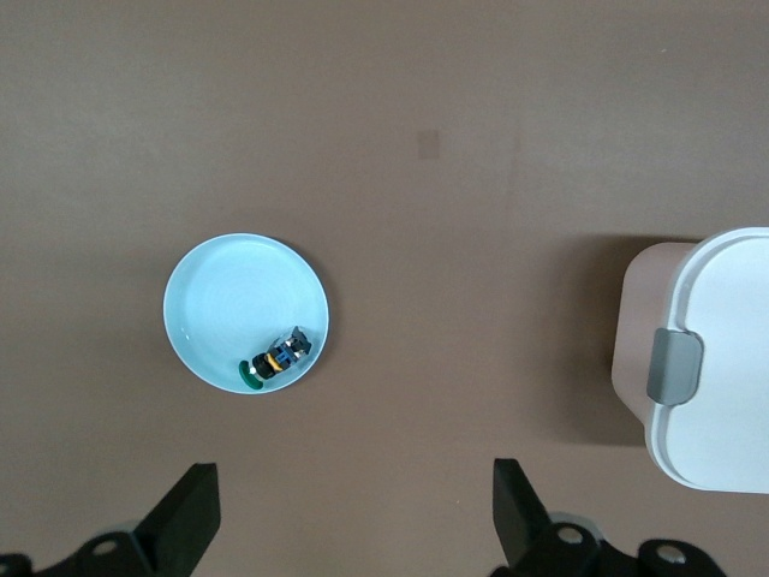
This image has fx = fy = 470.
Before I do anything, I need to know how wide the blue plate at (222, 295) is.
A) 342 millimeters
B) 188 millimeters
C) 103 millimeters
=> B)
The container at (721, 362) and the small green-capped switch at (278, 358): distance?
A) 1452 millimeters
B) 225 millimeters
C) 418 millimeters
D) 779 millimeters
=> C)
Which object, the small green-capped switch at (278, 358) or the container at (721, 362), has more distance to the camera?
A) the small green-capped switch
B) the container
=> A)
